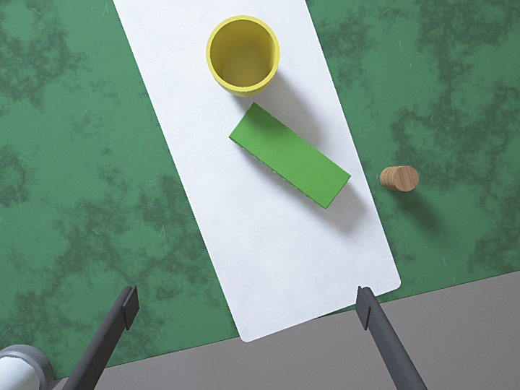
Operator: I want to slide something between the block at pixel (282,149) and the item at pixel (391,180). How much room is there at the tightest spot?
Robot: 5 centimetres.
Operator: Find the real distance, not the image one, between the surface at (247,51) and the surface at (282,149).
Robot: 14 centimetres.
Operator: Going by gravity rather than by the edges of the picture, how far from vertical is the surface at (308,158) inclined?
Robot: 90 deg.
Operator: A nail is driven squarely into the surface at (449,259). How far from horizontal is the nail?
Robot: 90 deg.
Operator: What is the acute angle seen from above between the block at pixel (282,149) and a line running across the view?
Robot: 37 deg.
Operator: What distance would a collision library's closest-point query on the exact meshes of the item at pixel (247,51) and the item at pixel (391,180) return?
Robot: 19 centimetres.
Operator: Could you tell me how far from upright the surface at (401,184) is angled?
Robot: 89 deg.
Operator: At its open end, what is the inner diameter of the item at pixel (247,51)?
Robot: 7 centimetres.
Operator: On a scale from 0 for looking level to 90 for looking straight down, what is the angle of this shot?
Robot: 87 deg.
